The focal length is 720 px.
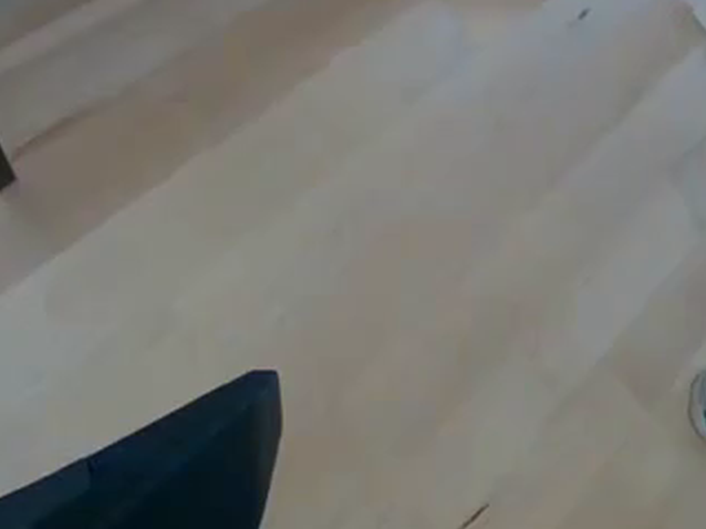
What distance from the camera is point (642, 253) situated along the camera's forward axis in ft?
1.46

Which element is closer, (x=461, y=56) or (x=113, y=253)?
(x=113, y=253)

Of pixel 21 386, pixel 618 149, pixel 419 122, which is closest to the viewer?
pixel 21 386

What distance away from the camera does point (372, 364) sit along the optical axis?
385mm

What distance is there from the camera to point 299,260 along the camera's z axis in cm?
38.6

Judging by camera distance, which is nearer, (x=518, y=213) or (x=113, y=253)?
(x=113, y=253)

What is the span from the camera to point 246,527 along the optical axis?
0.310ft

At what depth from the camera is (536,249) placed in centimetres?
42.5

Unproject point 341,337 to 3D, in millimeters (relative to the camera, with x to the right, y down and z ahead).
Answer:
(-5, 39, 383)

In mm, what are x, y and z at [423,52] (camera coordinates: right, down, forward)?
(44, -128, 430)

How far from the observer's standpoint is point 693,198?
464mm

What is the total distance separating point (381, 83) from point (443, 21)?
0.203 feet

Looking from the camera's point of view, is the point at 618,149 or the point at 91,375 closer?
the point at 91,375

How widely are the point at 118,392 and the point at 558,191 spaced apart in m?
0.27

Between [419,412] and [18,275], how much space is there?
0.21 meters

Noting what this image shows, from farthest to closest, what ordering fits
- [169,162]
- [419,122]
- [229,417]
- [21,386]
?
[419,122]
[169,162]
[21,386]
[229,417]

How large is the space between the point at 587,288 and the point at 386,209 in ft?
0.45

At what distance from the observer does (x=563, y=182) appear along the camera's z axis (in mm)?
439

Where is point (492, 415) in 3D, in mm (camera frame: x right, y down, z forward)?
(79, 85, 397)

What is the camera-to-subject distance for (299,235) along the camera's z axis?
0.39m

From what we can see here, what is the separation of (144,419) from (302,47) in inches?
8.47

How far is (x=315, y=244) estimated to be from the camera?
39.0cm

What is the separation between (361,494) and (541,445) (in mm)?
109
